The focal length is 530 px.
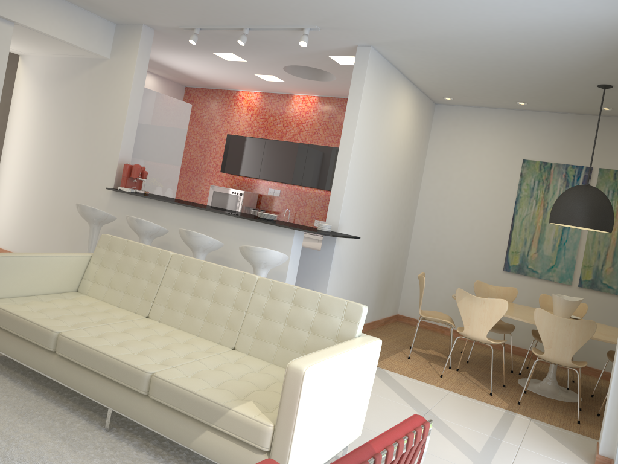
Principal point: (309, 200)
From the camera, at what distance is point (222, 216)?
18.1ft

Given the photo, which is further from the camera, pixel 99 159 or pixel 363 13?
pixel 99 159

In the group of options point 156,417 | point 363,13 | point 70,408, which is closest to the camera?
point 156,417

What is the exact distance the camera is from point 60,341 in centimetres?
318

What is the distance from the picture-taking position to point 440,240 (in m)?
7.55

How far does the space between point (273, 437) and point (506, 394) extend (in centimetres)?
344

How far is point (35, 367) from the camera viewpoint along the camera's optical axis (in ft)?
10.8

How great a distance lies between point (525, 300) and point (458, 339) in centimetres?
102

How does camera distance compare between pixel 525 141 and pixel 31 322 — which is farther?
pixel 525 141

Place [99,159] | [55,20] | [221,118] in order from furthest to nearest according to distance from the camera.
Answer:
[221,118] > [99,159] > [55,20]

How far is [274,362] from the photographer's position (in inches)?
130

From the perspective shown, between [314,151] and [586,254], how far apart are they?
399cm

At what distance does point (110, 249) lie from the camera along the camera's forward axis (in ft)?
13.9

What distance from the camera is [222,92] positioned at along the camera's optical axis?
9.67 metres

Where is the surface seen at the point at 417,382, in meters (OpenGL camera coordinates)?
(1.01, -1.69, -4.97)

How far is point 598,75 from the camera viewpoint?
524 cm

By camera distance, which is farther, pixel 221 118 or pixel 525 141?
pixel 221 118

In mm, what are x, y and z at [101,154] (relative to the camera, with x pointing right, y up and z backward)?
(-2528, 552, -6496)

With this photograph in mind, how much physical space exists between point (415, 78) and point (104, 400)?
16.7 feet

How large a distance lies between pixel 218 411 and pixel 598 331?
4.27 metres

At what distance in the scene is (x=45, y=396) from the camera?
3304mm

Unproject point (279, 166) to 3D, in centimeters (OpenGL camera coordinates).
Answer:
(-48, 54, -853)

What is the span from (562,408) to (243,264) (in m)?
3.32
